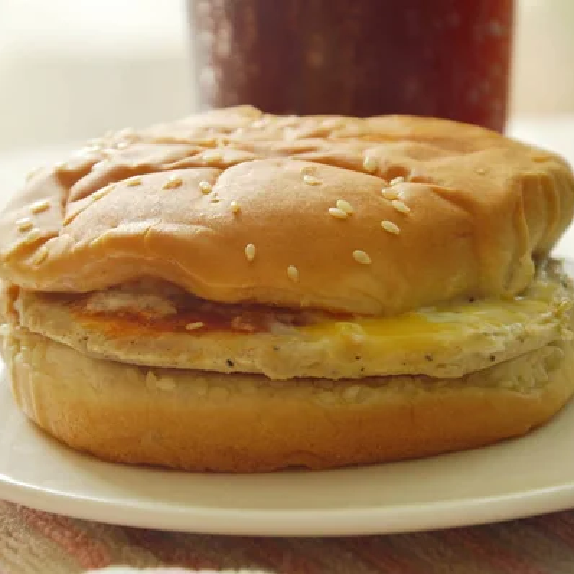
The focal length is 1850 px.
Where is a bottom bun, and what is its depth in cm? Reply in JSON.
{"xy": [277, 408], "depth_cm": 32.2}
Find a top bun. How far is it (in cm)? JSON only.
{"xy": [289, 211], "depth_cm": 32.6}
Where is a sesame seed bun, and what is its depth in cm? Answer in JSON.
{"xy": [289, 293], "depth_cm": 32.0}
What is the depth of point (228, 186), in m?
0.34
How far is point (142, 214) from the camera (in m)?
0.33
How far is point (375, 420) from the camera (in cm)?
32.2
